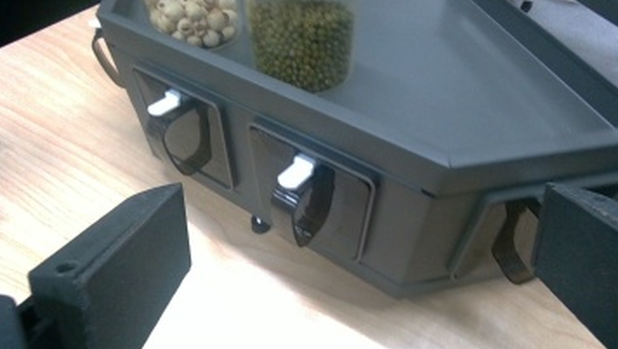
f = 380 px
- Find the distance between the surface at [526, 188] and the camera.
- Roughly 17.3 cm
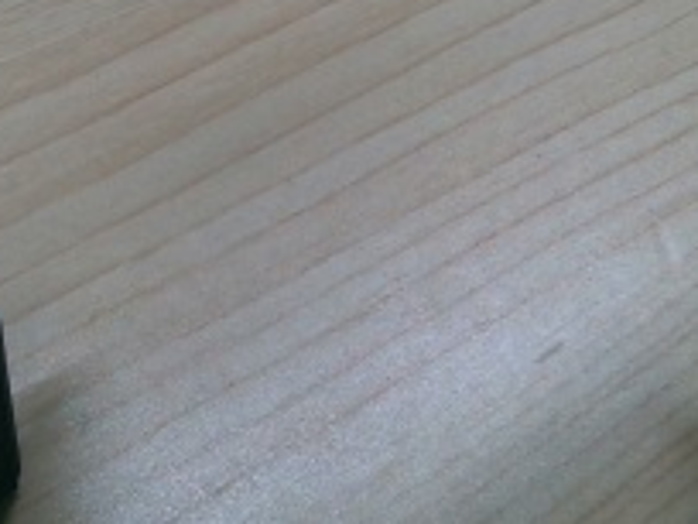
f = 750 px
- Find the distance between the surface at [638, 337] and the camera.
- Roughly 12.6 cm
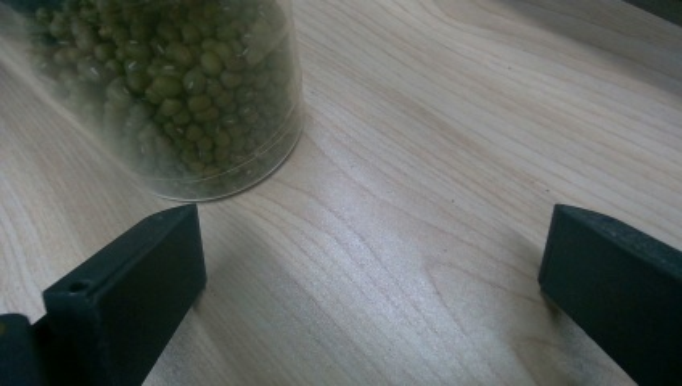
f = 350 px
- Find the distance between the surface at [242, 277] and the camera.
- Roughly 10.7 cm
